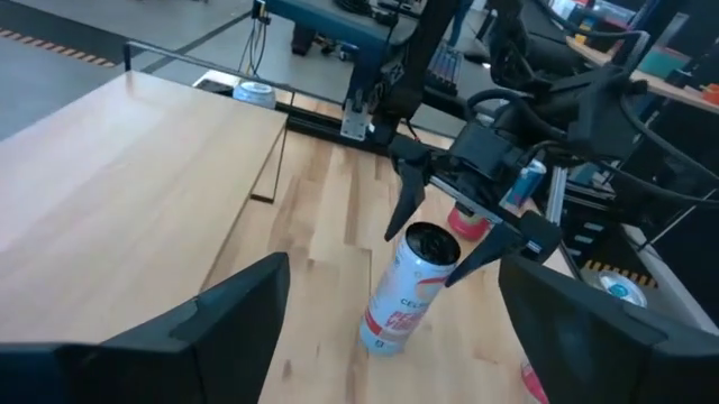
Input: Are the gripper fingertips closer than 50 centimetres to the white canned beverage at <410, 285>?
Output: Yes
